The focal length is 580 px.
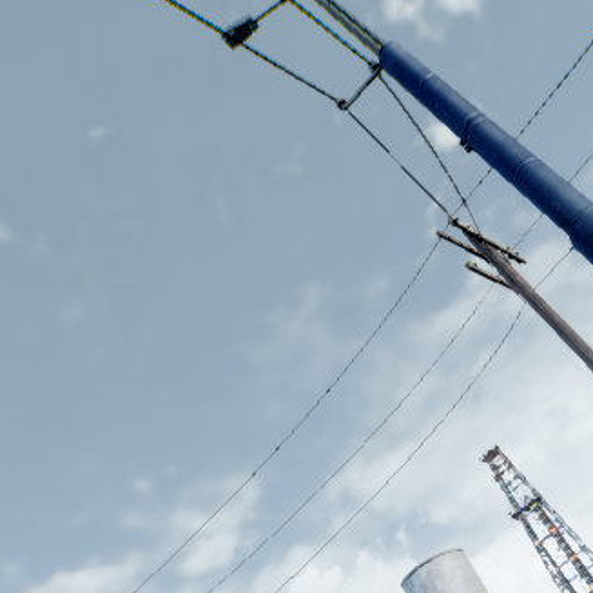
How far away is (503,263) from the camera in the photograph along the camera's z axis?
30.4ft

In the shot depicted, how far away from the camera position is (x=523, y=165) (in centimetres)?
384

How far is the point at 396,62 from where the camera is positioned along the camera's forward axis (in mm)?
5103

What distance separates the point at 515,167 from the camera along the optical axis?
3.89m

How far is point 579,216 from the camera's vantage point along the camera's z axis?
11.3ft

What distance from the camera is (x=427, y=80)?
188 inches
